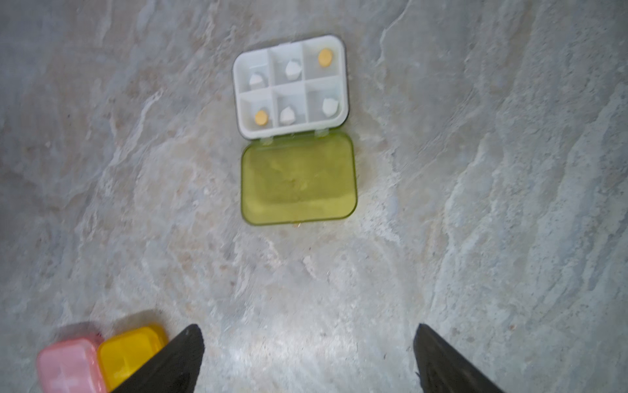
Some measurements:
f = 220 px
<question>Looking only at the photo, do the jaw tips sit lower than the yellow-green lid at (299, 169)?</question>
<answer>Yes.</answer>
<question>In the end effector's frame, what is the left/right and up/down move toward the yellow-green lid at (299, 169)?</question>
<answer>0.6 centimeters to the left, then 2.7 centimeters up.</answer>
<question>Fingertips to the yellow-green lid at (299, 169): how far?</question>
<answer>About 13.5 centimeters.</answer>
